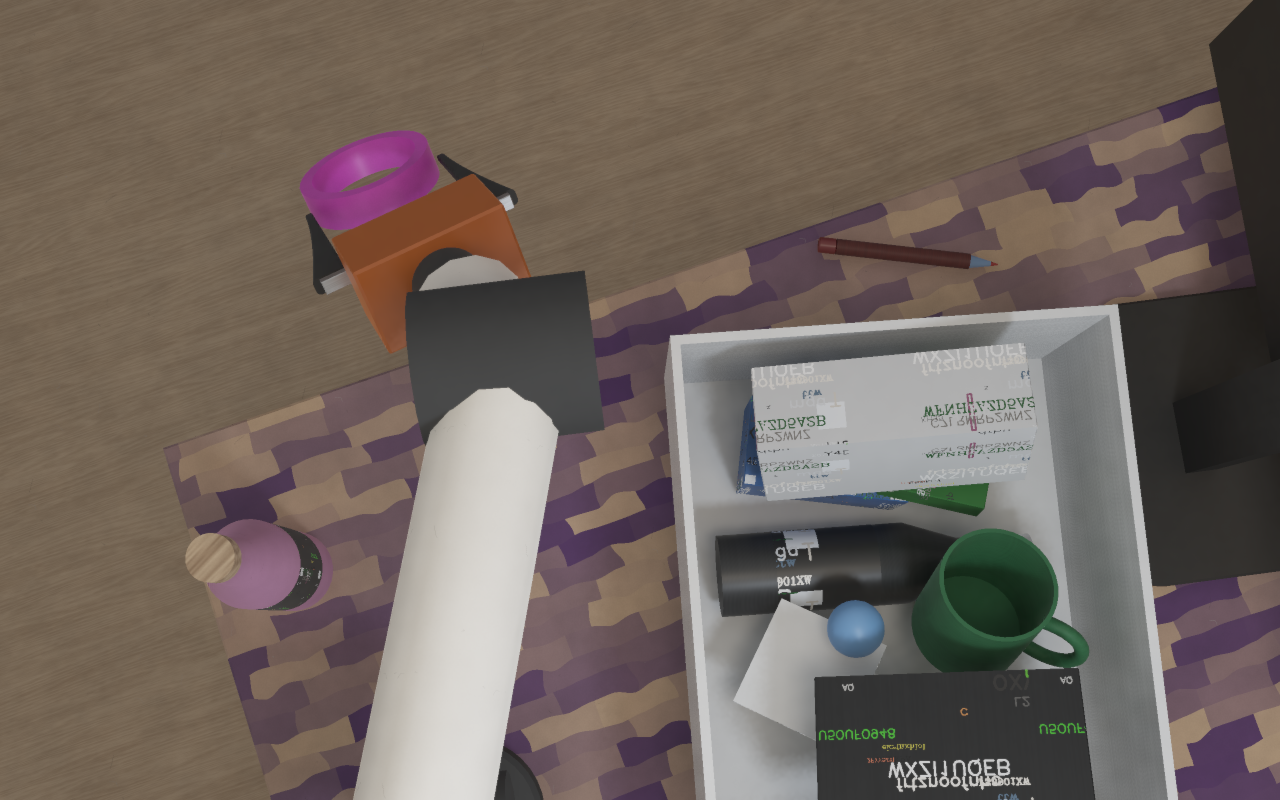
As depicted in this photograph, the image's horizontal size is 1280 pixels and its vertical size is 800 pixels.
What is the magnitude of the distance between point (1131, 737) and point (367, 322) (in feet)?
4.286

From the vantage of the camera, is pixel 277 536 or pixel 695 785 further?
pixel 695 785

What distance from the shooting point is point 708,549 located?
1145mm

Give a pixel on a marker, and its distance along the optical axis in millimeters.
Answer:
(900, 253), 1171 millimeters

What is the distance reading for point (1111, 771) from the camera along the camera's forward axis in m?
1.068

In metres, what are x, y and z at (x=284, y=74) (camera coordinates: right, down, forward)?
(-0.500, -0.458, 2.117)

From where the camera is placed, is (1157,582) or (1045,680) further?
(1157,582)

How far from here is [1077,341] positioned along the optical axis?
1.076 meters

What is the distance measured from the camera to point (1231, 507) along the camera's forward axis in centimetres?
114.6

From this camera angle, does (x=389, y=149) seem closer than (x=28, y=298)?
Yes

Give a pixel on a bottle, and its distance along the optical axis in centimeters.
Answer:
(826, 566), 108.4 centimeters

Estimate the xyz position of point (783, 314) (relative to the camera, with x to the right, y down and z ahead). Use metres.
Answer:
(0.112, -0.067, 1.176)

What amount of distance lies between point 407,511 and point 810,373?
35.0 cm

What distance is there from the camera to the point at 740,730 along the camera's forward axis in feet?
3.691

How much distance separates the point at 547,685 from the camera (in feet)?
3.713

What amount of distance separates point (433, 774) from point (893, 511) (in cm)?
54.8

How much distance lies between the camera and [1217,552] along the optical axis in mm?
1141

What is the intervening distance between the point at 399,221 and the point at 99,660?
1311 millimetres

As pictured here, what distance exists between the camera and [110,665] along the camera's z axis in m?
1.994
